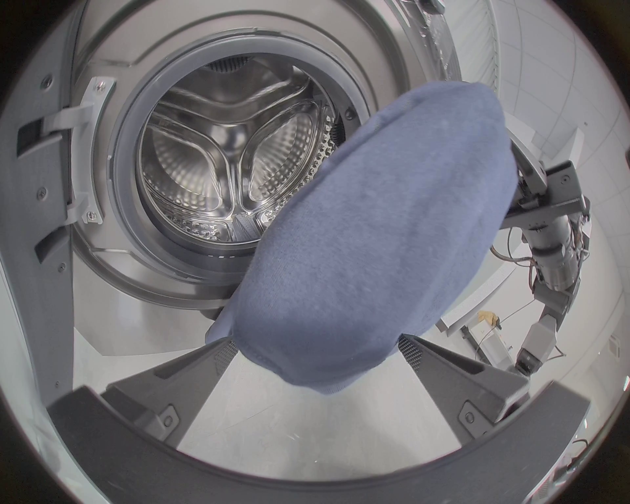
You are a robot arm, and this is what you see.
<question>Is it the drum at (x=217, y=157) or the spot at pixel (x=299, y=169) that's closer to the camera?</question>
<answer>drum at (x=217, y=157)</answer>
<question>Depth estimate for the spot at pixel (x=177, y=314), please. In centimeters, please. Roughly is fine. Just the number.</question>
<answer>23</answer>
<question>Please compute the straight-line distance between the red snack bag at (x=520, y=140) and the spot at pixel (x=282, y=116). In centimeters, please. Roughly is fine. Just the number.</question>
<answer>can't see any red snack bag</answer>
